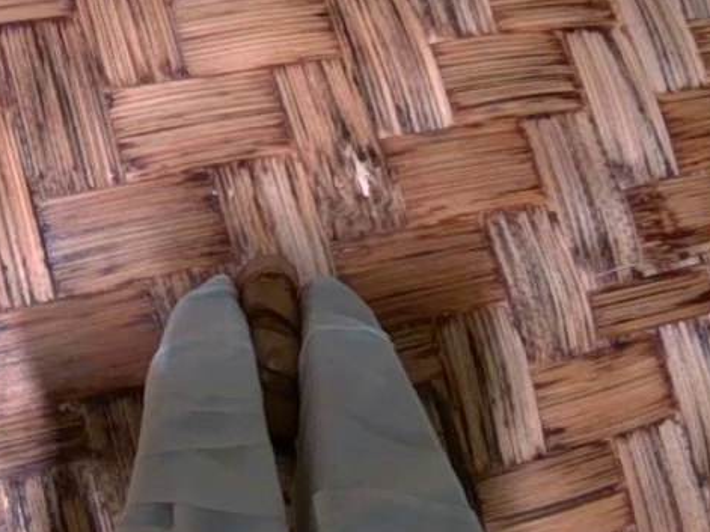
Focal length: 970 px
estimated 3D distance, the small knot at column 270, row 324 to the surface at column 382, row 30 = 50 millimeters.
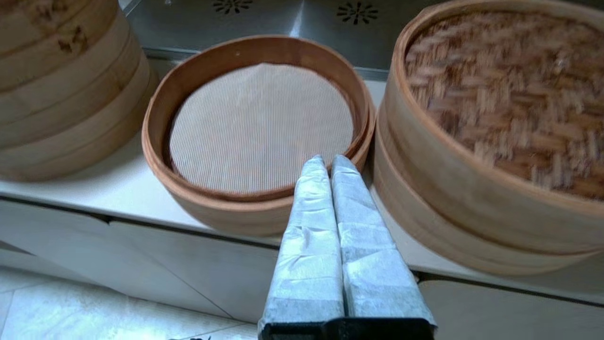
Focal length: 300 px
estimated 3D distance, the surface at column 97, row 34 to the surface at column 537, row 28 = 466 millimeters.
